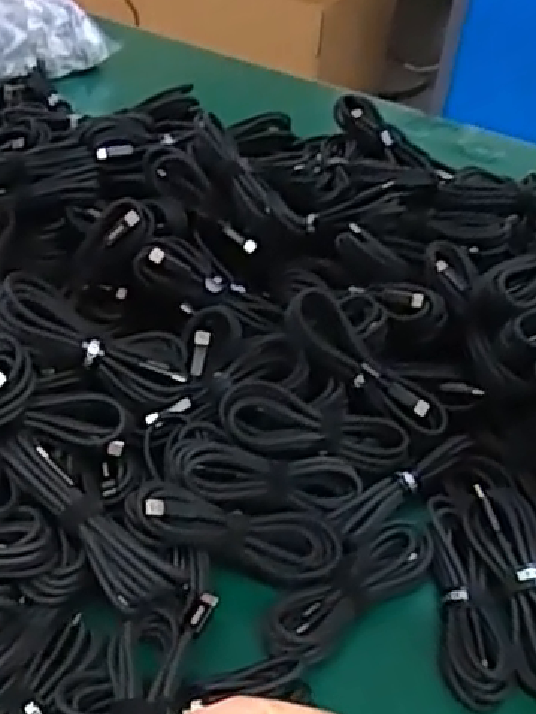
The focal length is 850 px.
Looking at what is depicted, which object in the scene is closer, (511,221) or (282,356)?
(282,356)

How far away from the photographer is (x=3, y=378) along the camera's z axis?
40.5 centimetres

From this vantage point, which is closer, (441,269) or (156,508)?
(156,508)

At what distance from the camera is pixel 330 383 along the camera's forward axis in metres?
0.485

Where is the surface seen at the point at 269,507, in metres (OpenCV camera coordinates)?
(0.000, 0.078, 0.438)

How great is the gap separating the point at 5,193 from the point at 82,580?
10.79 inches

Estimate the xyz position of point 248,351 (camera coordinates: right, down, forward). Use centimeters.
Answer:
(-1.2, -0.2, 49.1)

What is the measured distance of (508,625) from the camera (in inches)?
16.60

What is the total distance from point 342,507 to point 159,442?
0.104 meters

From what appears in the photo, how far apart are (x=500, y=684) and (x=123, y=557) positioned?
0.182m

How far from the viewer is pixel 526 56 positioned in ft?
7.066

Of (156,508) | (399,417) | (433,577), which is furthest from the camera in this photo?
(399,417)

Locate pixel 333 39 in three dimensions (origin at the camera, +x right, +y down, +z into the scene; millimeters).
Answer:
(161, -805, 2274)

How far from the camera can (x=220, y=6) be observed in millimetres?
2160

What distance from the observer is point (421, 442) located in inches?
19.39

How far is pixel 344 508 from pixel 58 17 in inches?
26.25

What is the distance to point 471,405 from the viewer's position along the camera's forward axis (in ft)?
1.674

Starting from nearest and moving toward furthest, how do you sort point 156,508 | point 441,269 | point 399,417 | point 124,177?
point 156,508 < point 399,417 < point 441,269 < point 124,177

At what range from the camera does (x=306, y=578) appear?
1.403 feet

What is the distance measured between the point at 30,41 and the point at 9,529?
64.3 centimetres

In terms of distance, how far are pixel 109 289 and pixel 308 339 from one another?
13.7 centimetres

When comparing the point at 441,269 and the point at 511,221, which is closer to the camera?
the point at 441,269

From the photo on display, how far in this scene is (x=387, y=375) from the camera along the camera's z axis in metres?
0.497
